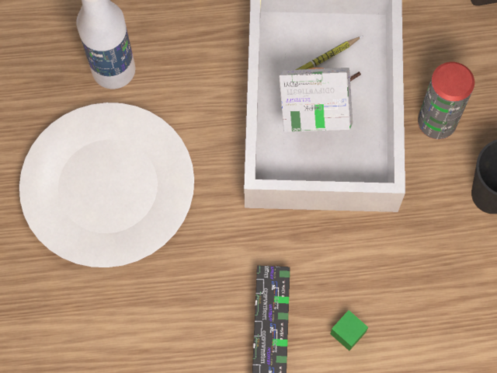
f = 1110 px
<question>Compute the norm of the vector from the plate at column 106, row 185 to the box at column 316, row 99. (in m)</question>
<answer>0.30 m</answer>
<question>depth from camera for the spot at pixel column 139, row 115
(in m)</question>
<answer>1.48 m</answer>
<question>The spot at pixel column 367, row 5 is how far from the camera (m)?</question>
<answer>1.52 m</answer>
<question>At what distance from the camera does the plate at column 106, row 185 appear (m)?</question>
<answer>1.46 m</answer>
